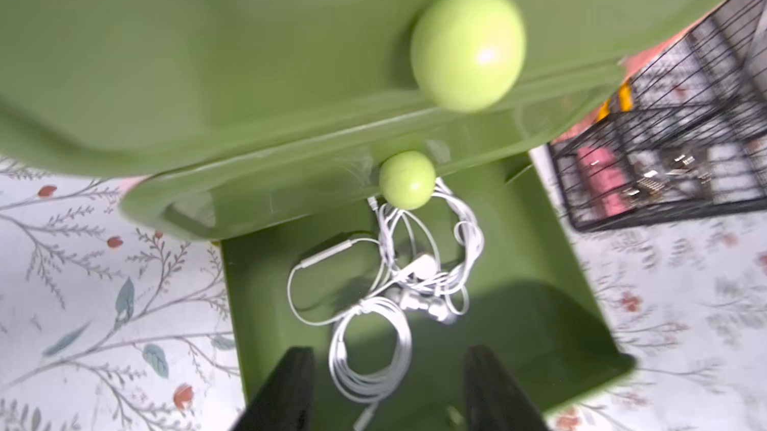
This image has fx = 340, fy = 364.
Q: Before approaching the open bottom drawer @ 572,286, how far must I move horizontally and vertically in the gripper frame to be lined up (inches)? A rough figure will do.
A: Right by 5 inches, down by 3 inches.
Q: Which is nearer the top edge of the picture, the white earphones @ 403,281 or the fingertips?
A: The white earphones @ 403,281 is nearer the top of the picture than the fingertips.
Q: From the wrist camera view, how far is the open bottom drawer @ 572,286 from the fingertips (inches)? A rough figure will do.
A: 7 inches.
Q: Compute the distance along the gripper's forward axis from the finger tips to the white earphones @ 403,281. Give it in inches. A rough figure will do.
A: 4 inches.
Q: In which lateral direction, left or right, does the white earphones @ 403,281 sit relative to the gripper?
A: Right.
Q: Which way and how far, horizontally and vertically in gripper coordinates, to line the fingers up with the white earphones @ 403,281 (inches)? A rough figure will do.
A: Right by 1 inch, down by 3 inches.
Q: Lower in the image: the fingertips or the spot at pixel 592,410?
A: In the image, the spot at pixel 592,410 appears lower than the fingertips.
